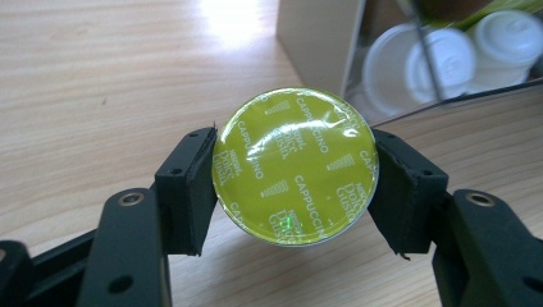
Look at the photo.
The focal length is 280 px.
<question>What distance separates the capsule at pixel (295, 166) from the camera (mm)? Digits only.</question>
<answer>82</answer>
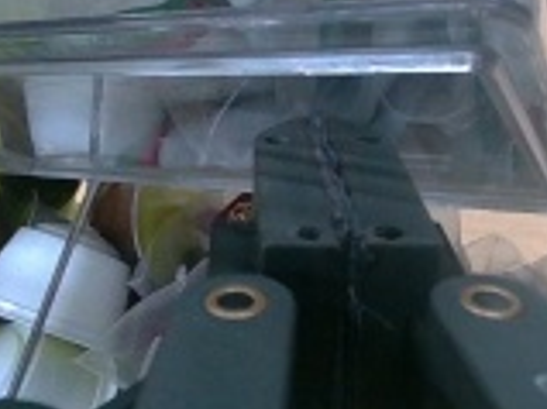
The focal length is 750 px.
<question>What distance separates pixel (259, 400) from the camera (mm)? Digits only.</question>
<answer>62</answer>
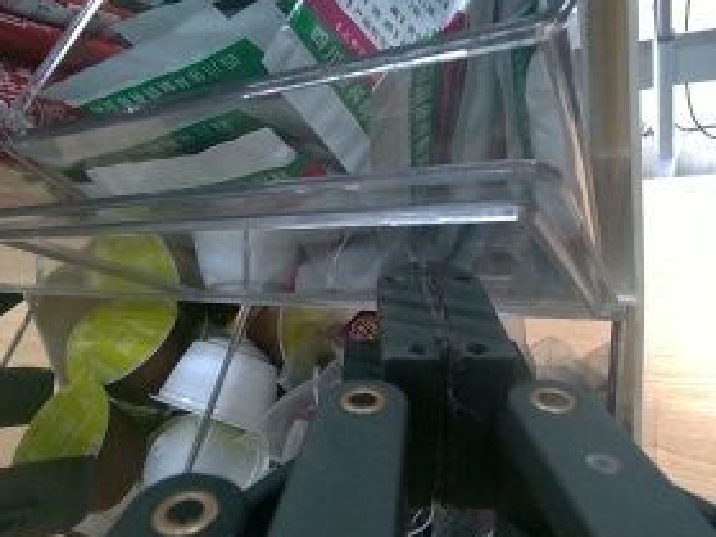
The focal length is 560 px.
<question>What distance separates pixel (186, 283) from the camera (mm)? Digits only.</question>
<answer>203</answer>
